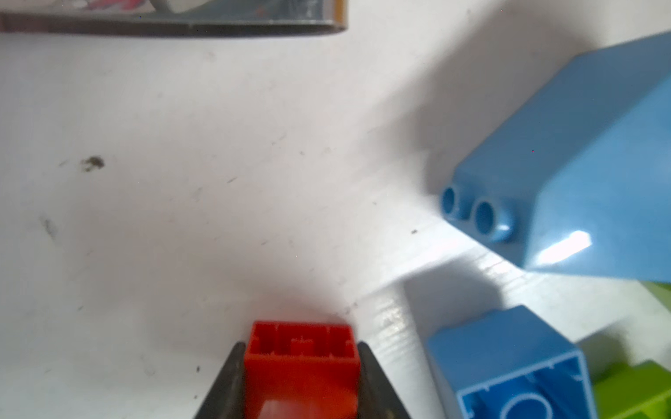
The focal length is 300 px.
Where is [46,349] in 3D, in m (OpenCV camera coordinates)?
(-0.094, 0.043, 0.090)

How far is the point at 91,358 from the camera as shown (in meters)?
0.092

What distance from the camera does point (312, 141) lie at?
0.275 ft

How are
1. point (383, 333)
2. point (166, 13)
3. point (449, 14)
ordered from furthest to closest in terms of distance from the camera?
point (383, 333), point (449, 14), point (166, 13)

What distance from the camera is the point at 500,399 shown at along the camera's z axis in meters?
0.088

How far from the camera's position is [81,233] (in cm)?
8.2

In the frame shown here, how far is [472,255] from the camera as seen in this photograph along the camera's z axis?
0.325ft

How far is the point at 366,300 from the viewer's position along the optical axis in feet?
0.323

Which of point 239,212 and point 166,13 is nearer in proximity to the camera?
point 166,13

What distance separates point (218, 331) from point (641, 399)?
0.127 metres

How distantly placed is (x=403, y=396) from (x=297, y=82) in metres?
0.101

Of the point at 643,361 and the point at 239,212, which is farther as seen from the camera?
the point at 643,361

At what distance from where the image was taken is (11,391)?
0.092 m

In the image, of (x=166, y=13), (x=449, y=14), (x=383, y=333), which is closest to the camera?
(x=166, y=13)

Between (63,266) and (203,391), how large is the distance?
0.059 meters

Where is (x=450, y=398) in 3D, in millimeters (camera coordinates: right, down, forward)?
(30, 47, 89)

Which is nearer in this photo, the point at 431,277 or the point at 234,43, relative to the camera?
the point at 234,43

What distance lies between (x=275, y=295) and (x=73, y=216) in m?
0.065

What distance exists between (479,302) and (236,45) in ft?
0.338

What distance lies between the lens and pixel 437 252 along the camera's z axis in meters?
0.097

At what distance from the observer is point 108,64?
2.83 inches

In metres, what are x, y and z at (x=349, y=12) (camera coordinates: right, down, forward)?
(0.003, -0.049, 0.076)
